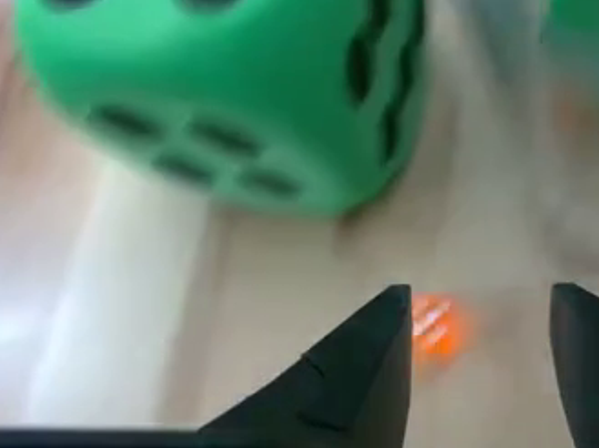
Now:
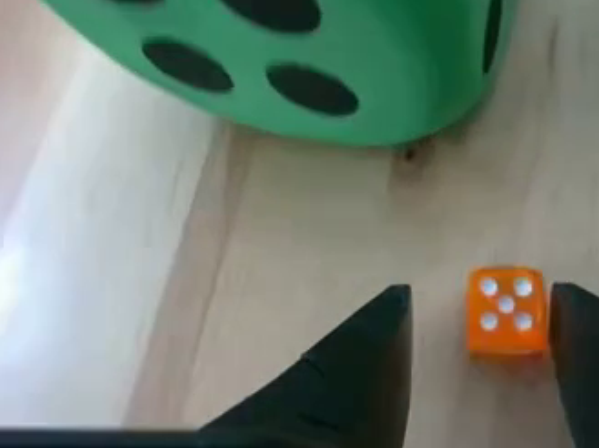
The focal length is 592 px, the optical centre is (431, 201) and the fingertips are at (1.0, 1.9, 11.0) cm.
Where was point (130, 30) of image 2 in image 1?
[146, 155]
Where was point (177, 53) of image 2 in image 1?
[176, 167]
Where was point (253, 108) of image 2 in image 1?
[231, 193]
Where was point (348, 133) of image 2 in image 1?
[298, 209]
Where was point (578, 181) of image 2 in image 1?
[473, 233]
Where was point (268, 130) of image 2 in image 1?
[243, 207]
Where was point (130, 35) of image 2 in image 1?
[146, 158]
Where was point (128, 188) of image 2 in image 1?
[148, 252]
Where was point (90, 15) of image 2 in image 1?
[121, 148]
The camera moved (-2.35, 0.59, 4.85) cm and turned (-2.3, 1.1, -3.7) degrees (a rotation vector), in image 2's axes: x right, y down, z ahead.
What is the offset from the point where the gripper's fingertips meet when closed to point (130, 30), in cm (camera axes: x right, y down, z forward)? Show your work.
In image 1: (146, 155)
Lens distortion: small
Without the rotation = (146, 155) rotated by (2.3, -1.1, 3.7) degrees = (135, 112)
Shift in y = 112 - 30 = 82 px
Pixels from centre = 112 - 201 = -89 px
Depth = (focal length * move down - pixels from centre * move ahead) / shift = (592 * 0.59 - (-89) * 4.85) / 82 = (349.28 - (-431.65)) / 82 = 780.93 / 82 = 9.5 cm
Right of the camera = (x - centre x) * depth / focal length = (130 - 431) * 9.5 / 592 = -4.8 cm
Down from the camera = (y - centre y) * depth / focal length = (30 - 201) * 9.5 / 592 = -2.7 cm
From the fingertips = (right, down, depth) - fingertips = (-4.8, -2.7, 9.5) - (1.0, 1.9, 11.0) = (-5.8, -4.6, -1.5) cm
Between the fingers? no
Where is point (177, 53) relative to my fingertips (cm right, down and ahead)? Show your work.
In image 1: (176, 167)
Lens distortion: small
Without the rotation = (176, 167) rotated by (2.3, -1.1, 3.7) degrees = (165, 126)
Shift in y = 126 - 53 = 73 px
Pixels from centre = 126 - 201 = -75 px
Depth = (focal length * move down - pixels from centre * move ahead) / shift = (592 * 0.59 - (-75) * 4.85) / 73 = (349.28 - (-363.75)) / 73 = 713.03 / 73 = 9.8 cm
Right of the camera = (x - centre x) * depth / focal length = (177 - 431) * 9.8 / 592 = -4.2 cm
Down from the camera = (y - centre y) * depth / focal length = (53 - 201) * 9.8 / 592 = -2.5 cm
From the fingertips = (right, down, depth) - fingertips = (-4.2, -2.5, 9.8) - (1.0, 1.9, 11.0) = (-5.2, -4.4, -1.2) cm
Between the fingers? no
